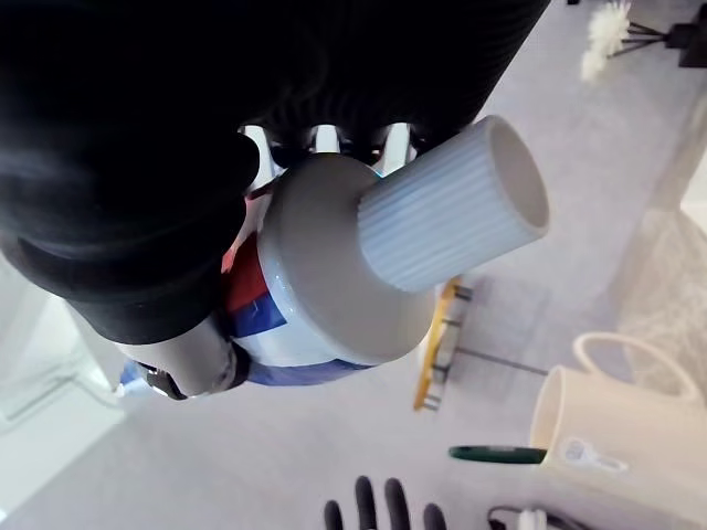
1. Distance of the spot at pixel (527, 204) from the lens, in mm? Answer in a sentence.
The spot at pixel (527, 204) is at a depth of 72 mm.
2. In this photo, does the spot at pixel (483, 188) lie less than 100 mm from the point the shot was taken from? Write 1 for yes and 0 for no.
1
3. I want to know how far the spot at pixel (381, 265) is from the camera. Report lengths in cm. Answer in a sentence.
Relative to the camera, the spot at pixel (381, 265) sits at a depth of 8 cm.
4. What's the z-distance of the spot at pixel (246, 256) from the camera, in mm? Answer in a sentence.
Relative to the camera, the spot at pixel (246, 256) sits at a depth of 87 mm.
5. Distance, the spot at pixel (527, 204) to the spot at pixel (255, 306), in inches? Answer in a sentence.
The spot at pixel (255, 306) lies at a distance from the spot at pixel (527, 204) of about 3 in.
